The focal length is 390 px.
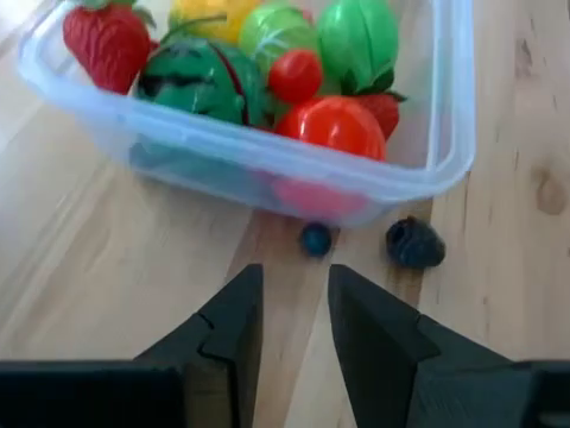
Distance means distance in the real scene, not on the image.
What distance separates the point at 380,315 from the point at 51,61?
0.466 feet

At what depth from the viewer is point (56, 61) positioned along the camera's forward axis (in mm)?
139

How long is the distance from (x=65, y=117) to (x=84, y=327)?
119 mm

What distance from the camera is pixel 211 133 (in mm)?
133

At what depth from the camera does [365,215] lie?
0.584ft

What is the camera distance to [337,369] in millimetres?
160

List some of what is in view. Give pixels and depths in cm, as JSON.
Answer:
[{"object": "strawberry", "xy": [107, 43], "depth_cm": 13.7}, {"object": "striped watermelon ball", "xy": [196, 81], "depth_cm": 14.8}, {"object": "red tomato", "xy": [334, 125], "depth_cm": 16.6}]

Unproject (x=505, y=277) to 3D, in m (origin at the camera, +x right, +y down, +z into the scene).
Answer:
(0.108, 0.031, 0.193)

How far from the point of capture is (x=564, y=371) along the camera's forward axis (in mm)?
36

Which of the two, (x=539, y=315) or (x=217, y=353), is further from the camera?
(x=539, y=315)

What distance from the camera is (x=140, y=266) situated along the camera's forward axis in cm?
17.0

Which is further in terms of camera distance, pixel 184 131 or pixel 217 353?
pixel 184 131

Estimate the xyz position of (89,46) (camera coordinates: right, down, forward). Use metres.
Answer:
(-0.071, -0.060, 0.136)

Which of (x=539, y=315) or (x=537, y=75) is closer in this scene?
(x=539, y=315)

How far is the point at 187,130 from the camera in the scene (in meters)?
0.13

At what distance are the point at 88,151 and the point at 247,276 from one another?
0.482 feet

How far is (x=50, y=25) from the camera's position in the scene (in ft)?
0.46

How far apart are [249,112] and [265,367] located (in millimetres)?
105
